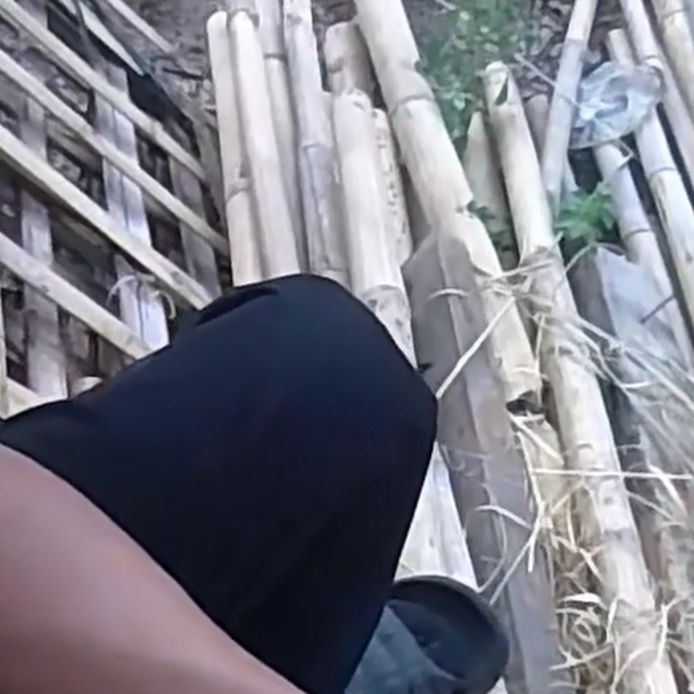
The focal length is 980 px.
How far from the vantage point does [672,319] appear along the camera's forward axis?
3.803 feet

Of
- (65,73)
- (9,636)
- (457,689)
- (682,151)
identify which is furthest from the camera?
(682,151)

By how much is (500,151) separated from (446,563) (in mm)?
717

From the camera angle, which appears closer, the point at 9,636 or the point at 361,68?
the point at 9,636

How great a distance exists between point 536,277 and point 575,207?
14.3cm

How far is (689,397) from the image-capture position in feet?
3.492

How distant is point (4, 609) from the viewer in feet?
1.042

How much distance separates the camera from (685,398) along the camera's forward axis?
1.060 m

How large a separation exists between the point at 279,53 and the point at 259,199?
0.344 metres

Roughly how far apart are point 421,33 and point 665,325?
749mm

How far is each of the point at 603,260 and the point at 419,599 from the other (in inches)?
24.09

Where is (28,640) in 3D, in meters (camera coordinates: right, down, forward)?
(-0.102, 0.094, 0.320)

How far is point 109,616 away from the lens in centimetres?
32.4

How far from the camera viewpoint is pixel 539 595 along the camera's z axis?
834mm

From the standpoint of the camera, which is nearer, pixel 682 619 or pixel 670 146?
pixel 682 619

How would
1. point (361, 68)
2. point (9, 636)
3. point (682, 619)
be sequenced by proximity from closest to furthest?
point (9, 636) < point (682, 619) < point (361, 68)

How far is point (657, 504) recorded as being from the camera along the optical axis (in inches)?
36.60

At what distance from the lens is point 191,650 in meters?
0.323

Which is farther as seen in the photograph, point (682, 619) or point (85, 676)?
point (682, 619)

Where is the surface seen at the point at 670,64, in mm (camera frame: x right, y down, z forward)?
(504, -438, 1500)

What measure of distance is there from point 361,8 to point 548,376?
797 millimetres

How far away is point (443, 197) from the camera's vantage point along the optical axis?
122.2 centimetres

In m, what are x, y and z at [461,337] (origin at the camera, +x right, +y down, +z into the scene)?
(0.119, -0.010, 1.011)
